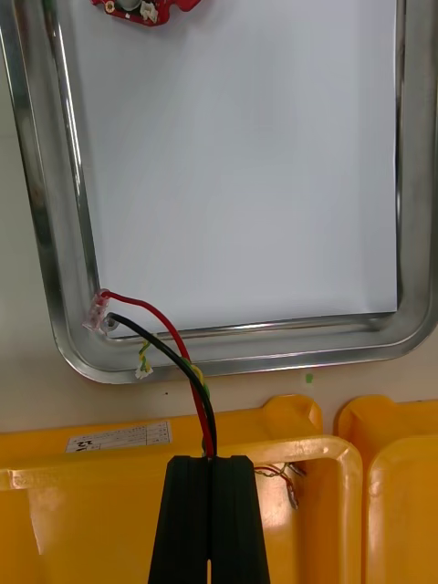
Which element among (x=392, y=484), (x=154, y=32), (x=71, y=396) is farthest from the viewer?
(x=392, y=484)

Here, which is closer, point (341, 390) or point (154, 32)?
point (154, 32)

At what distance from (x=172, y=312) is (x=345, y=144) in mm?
165

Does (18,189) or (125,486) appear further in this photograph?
(125,486)

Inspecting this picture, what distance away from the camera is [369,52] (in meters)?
0.23

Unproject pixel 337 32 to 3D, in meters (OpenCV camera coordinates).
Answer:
(0.080, -0.164, 0.225)

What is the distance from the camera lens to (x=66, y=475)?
0.21 meters

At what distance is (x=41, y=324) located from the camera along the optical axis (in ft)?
0.86

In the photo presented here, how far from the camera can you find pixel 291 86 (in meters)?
0.23

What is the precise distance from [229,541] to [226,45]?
25.7 centimetres

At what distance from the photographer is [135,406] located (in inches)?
11.04

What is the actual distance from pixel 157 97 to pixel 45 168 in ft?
0.28

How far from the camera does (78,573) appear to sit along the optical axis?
30.8 cm

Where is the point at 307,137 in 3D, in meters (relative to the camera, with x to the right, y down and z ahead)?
(0.064, -0.103, 0.238)

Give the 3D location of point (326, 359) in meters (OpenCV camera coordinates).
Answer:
(0.077, 0.046, 0.242)

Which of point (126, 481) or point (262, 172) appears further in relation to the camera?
point (126, 481)

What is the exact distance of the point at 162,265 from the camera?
253 mm

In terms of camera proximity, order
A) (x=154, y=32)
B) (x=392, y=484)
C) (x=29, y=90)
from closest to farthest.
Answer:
(x=29, y=90) → (x=154, y=32) → (x=392, y=484)

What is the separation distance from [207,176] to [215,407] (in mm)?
174

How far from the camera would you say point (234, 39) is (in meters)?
0.23

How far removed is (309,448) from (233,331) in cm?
9.1

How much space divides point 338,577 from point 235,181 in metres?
0.28

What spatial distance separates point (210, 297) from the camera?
259 millimetres
